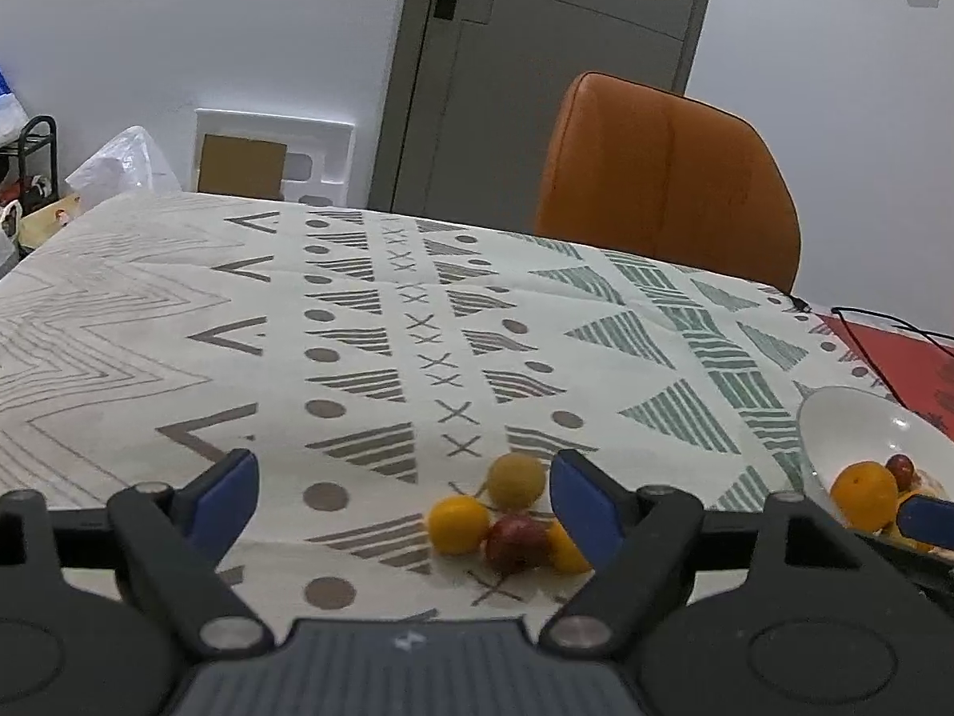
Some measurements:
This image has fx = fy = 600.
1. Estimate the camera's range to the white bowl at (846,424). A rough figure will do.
31 cm
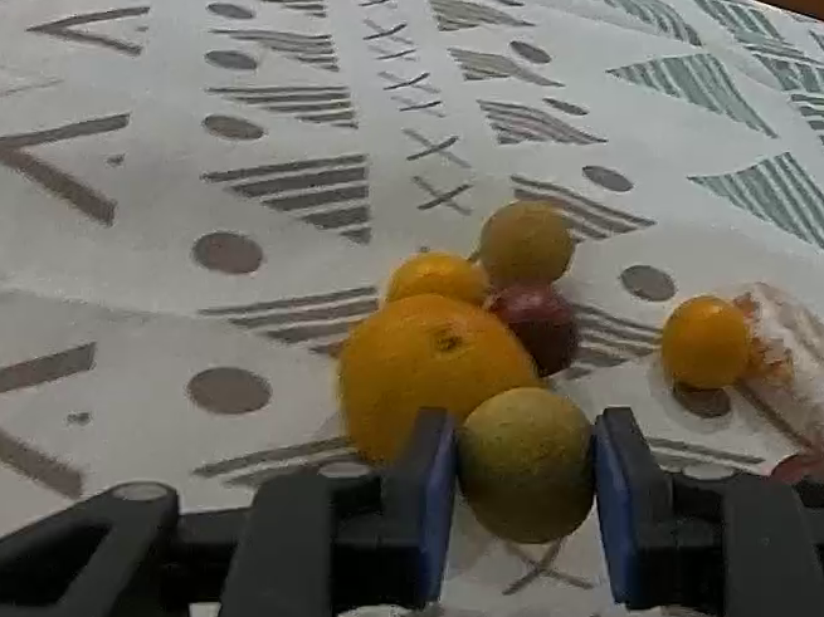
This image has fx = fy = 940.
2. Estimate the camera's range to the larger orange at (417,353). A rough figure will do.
18 cm
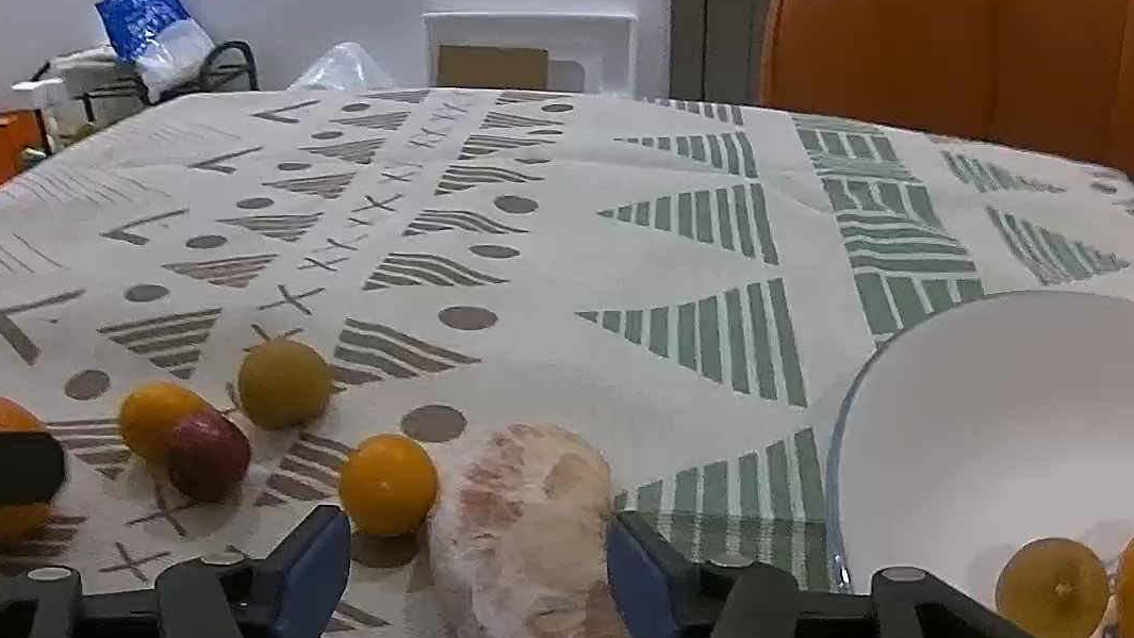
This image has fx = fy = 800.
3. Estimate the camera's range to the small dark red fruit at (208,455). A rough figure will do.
20 cm
